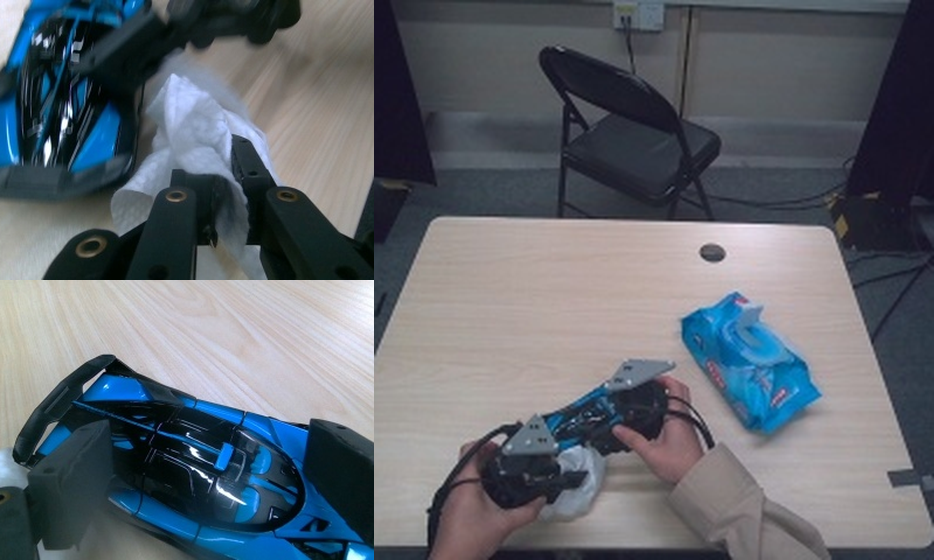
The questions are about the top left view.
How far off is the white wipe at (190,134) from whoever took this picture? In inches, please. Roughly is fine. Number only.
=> 3
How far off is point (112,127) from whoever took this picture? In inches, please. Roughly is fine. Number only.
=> 4
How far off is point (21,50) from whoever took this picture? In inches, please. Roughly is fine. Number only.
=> 5
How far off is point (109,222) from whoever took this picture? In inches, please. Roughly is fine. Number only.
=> 5
